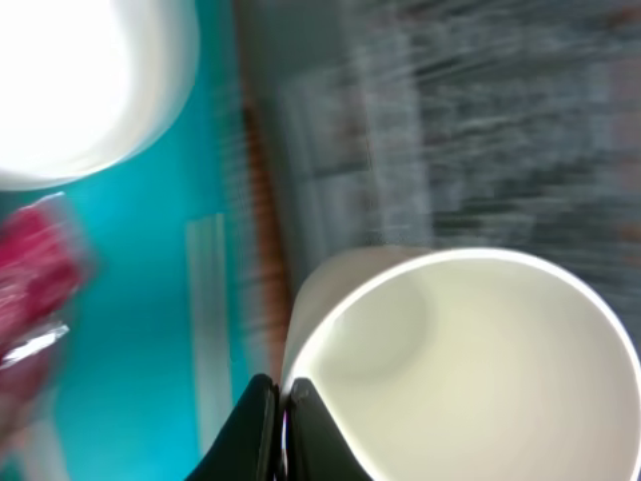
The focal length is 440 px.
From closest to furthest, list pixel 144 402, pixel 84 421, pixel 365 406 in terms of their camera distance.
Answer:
pixel 365 406 < pixel 84 421 < pixel 144 402

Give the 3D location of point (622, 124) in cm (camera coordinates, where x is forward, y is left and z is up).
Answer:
(47.4, -31.0, 11.9)

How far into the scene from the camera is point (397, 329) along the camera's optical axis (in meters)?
0.150

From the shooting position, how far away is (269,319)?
27.6 centimetres

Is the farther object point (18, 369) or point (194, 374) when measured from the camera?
point (194, 374)

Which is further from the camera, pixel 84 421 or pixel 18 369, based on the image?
pixel 84 421

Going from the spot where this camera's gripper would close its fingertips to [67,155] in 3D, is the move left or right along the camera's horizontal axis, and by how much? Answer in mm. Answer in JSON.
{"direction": "left", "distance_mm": 82}

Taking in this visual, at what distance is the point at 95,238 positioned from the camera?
20.1 cm

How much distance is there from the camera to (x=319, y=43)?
0.204 metres

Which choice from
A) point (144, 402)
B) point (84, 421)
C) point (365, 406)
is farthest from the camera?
point (144, 402)

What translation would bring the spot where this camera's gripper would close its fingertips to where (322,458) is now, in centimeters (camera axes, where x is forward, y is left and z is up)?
(-3.5, -1.0, 0.4)

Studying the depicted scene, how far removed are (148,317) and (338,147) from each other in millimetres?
132

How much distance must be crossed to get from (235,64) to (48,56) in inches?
4.52

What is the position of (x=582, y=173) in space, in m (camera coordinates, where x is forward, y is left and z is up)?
(0.472, -0.270, 0.070)

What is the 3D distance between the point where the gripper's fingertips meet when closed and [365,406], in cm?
6.0

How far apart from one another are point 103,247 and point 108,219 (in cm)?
1.4

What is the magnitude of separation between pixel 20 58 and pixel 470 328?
17.2 cm

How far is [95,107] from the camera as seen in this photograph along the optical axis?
15.6cm

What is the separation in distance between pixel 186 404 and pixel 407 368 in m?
0.146

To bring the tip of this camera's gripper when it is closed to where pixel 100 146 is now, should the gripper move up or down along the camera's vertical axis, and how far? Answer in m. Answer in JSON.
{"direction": "up", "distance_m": 0.070}

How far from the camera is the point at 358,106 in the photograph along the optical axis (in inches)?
8.60

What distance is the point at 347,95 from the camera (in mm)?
214

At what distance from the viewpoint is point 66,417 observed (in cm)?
19.5

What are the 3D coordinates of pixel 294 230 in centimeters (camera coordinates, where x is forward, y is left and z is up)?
(25.5, 1.6, 0.6)

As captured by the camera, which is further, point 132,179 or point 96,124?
point 132,179

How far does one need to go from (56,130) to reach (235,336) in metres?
0.153

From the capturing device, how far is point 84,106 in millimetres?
154
